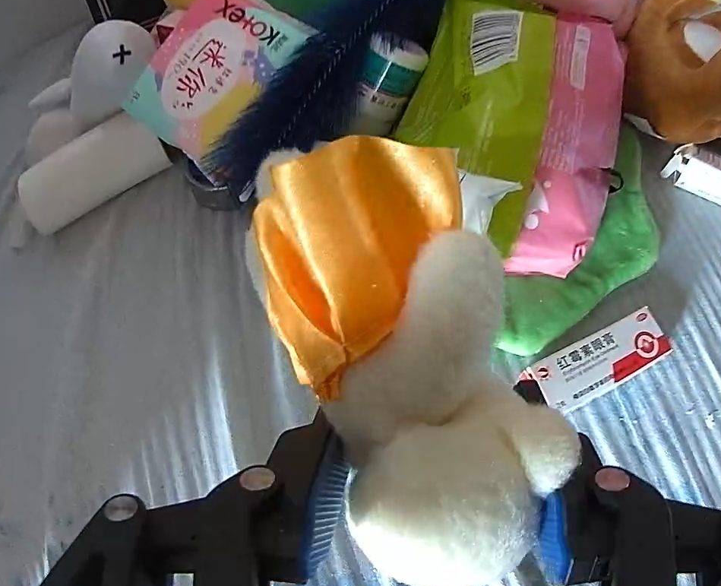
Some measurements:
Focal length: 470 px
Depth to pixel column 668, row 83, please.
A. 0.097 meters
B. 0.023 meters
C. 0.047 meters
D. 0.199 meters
D.

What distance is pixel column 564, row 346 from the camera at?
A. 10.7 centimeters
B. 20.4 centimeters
B.

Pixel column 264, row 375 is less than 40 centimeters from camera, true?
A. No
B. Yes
B.

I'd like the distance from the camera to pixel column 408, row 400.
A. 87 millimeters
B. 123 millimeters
A.

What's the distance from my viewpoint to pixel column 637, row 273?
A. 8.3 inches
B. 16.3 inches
A.

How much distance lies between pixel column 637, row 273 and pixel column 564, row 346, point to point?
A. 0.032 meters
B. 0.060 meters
B.

